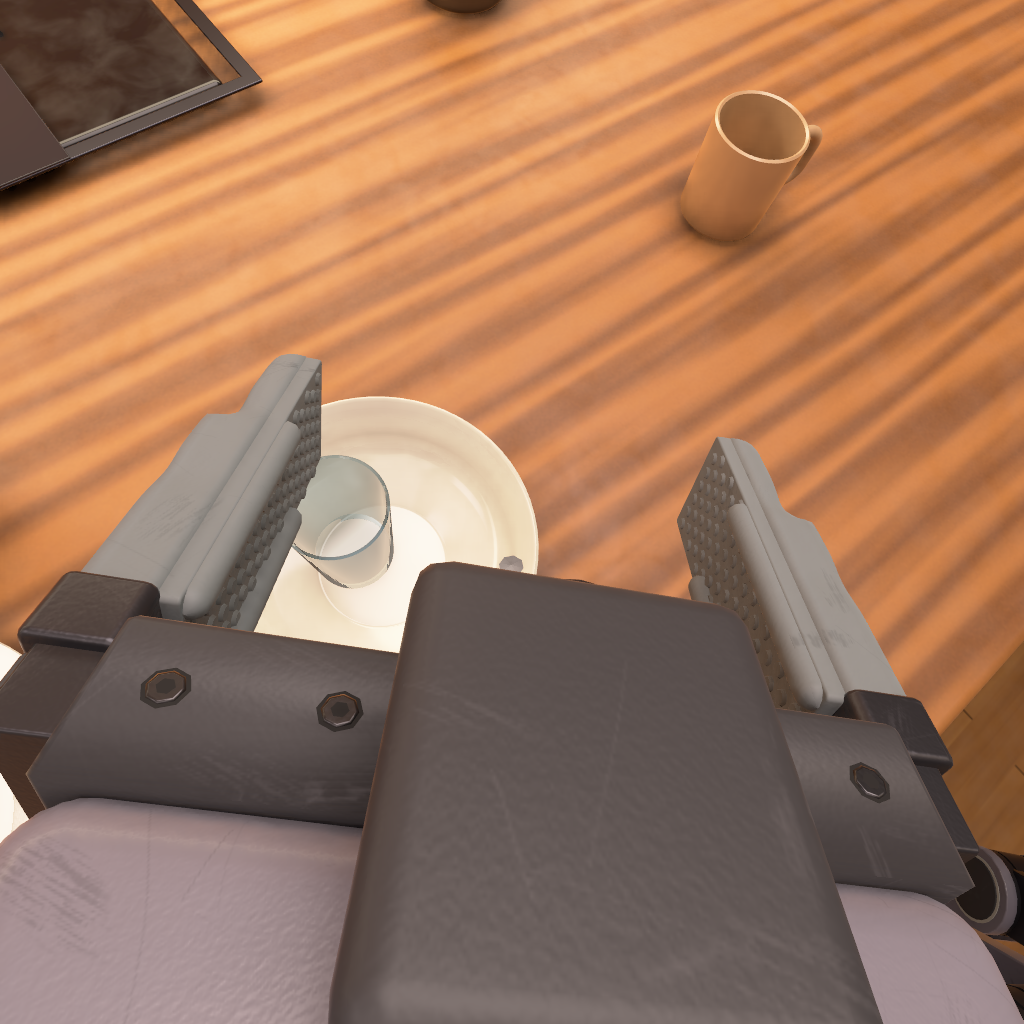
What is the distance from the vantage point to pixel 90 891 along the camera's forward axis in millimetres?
50

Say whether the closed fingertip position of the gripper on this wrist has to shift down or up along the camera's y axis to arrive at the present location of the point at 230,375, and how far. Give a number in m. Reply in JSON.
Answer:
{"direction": "up", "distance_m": 0.097}

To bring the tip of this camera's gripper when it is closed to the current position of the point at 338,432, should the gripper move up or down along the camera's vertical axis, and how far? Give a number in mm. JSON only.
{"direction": "up", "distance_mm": 43}

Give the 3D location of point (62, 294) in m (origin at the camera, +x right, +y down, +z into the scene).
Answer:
(-0.379, -0.184, 0.531)

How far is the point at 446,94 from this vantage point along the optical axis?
654 mm

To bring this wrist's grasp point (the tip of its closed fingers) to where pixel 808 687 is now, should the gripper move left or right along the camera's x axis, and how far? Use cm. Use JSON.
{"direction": "right", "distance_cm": 4.5}

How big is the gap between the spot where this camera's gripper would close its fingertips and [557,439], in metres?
0.380

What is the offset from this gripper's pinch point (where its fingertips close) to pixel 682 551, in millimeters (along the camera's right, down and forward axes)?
(138, 48, 353)

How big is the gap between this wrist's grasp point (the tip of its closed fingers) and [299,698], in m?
0.100

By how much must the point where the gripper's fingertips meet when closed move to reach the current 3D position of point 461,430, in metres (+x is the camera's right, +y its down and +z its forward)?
(-0.038, -0.043, 0.303)

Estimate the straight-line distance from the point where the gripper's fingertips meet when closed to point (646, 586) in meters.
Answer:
0.364

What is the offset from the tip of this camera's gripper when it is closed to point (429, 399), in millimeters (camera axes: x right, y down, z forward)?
(-70, -79, 376)

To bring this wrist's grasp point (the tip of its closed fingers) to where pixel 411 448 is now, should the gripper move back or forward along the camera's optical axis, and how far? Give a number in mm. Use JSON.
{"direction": "forward", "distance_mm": 330}

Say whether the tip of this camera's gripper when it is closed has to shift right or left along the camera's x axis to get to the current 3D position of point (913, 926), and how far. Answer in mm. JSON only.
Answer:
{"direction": "right", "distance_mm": 38}

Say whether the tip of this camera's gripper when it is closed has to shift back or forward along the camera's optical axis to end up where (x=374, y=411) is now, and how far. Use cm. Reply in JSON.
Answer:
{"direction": "forward", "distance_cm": 30.5}

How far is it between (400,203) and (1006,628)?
2.127ft

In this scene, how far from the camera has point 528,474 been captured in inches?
20.44

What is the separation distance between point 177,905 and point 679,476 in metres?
0.515

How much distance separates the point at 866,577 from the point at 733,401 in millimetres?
185

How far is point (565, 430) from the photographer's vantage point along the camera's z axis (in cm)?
53.6
